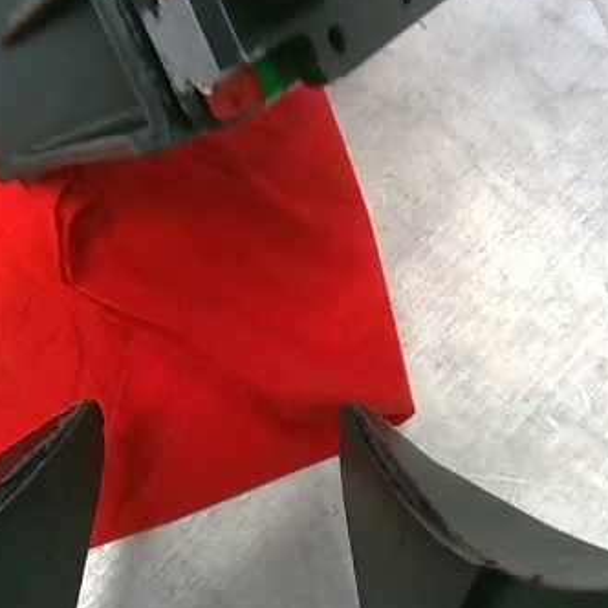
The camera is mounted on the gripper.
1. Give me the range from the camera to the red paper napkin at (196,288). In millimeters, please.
It's 187 millimeters away.
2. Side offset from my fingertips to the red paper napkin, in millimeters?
Just about 9 millimeters left.
